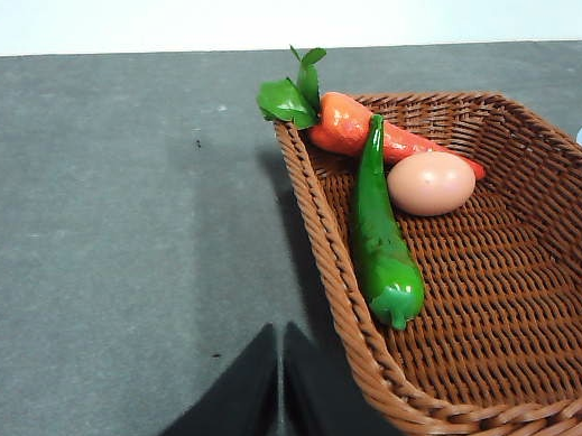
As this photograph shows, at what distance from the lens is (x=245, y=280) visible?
1.066 feet

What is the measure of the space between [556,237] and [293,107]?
0.647 feet

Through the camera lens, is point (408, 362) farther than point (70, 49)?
No

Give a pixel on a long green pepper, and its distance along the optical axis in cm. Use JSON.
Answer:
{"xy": [384, 247], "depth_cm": 28.4}

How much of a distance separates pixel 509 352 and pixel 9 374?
0.257 metres

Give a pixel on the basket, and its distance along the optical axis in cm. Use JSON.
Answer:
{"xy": [497, 395], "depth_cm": 24.6}

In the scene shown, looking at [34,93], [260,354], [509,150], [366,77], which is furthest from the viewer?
[366,77]

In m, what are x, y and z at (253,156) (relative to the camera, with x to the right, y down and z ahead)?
(-0.034, -0.057, 0.464)

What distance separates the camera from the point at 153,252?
1.132 feet

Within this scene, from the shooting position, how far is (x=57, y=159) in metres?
0.449

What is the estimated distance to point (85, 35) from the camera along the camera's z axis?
2.250 feet

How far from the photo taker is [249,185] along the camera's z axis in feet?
1.385

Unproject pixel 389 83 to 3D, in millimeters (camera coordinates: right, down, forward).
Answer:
(122, -167, 633)

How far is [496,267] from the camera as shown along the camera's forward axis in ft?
1.067

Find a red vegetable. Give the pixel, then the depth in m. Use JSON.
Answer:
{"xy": [356, 128], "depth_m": 0.371}

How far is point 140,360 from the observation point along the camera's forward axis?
27.0 centimetres

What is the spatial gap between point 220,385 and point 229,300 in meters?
0.220

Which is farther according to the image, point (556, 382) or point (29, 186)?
point (29, 186)

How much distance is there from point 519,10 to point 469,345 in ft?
2.239

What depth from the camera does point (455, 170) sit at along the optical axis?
34.6 centimetres
